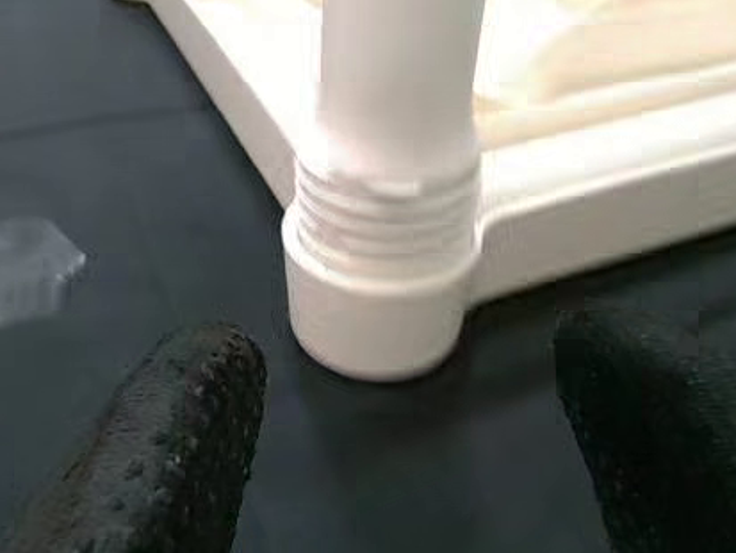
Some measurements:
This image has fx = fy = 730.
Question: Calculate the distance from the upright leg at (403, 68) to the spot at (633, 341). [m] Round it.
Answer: 0.09 m

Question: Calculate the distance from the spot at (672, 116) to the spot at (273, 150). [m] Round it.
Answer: 0.14 m

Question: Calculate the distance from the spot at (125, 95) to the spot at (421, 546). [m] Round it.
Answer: 0.25 m

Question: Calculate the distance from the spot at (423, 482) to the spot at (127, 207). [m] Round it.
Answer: 0.15 m

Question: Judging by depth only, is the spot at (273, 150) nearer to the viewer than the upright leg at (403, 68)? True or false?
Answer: false

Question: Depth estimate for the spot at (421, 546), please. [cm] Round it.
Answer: 17 cm

